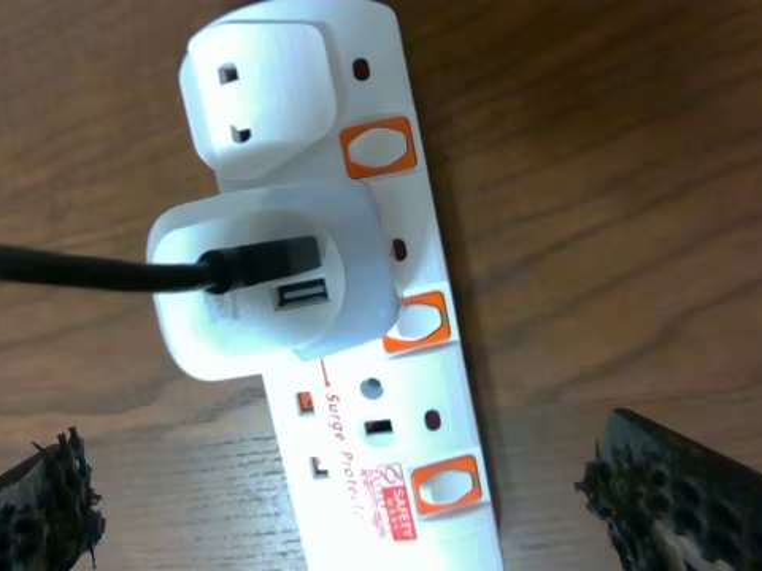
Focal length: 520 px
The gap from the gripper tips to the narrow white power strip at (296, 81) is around 4.4 in.
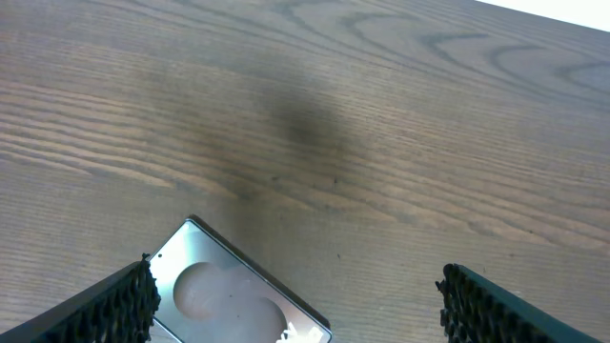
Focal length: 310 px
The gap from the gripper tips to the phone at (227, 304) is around 7.5 in.
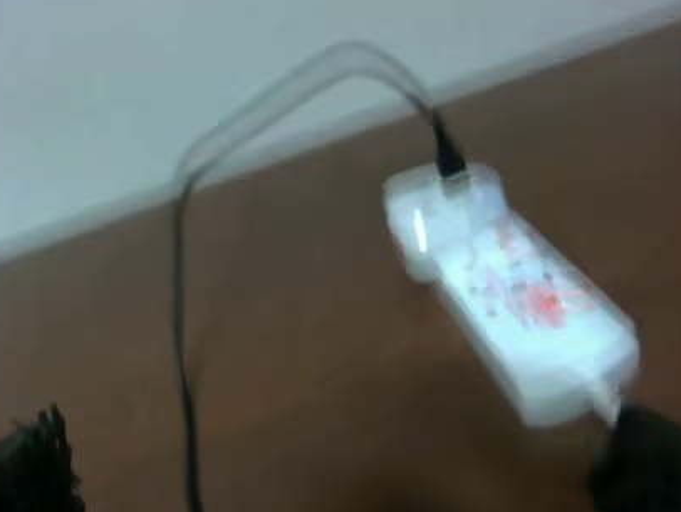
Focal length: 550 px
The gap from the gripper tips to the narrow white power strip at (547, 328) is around 8.3 in.
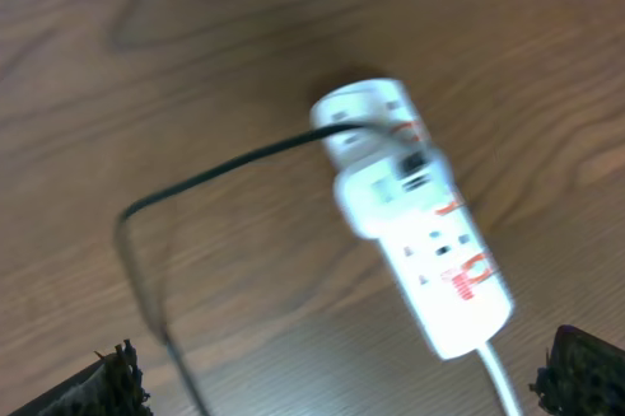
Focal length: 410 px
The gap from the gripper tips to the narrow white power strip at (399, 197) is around 7.1 in.
